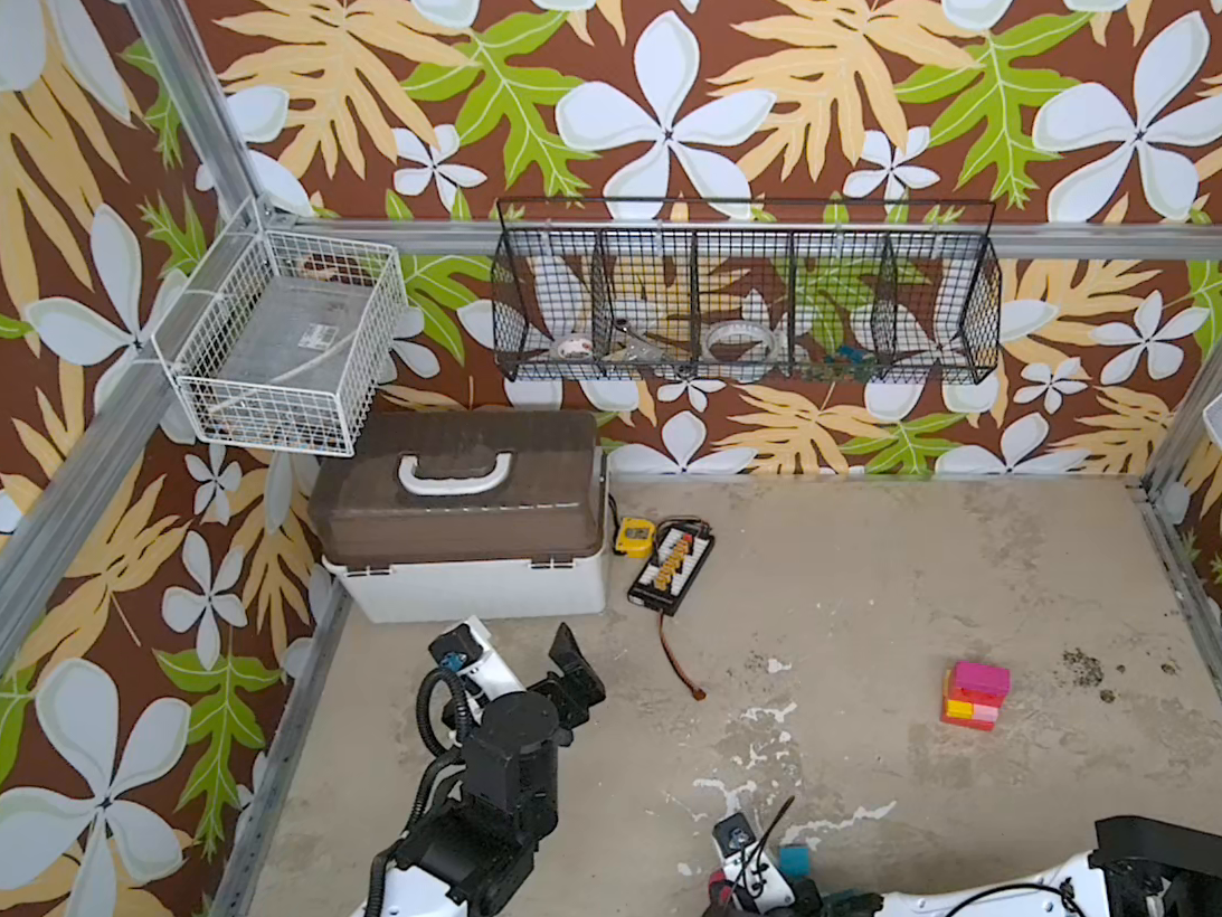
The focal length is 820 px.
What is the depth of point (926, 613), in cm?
108.6
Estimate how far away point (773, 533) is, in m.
1.17
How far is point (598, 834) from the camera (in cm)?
92.8
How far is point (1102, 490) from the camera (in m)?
1.24
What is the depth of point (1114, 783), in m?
0.94
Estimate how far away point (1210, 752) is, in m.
0.96
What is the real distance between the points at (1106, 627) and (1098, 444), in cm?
30.7
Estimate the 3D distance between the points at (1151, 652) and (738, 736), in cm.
54.1
